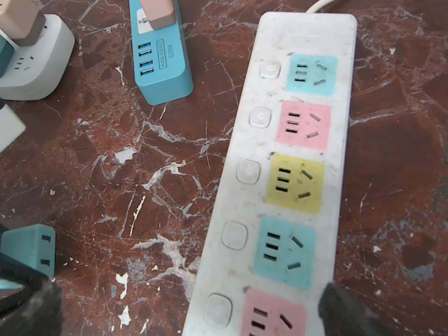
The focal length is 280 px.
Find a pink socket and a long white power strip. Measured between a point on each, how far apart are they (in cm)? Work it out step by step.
Pink socket: at (271, 330), depth ≈ 16.0 cm
Long white power strip: at (295, 154), depth ≈ 19.6 cm
Offset across the image ≈ 9.7 cm
Depth offset = 19.6 - 16.0 = 3.6 cm
Straight-line distance = √(offset across the image² + depth offset²) = √(9.7² + 3.6²) = 10.3 cm
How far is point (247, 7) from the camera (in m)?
0.30
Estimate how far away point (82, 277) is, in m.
0.23
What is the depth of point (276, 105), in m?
0.21
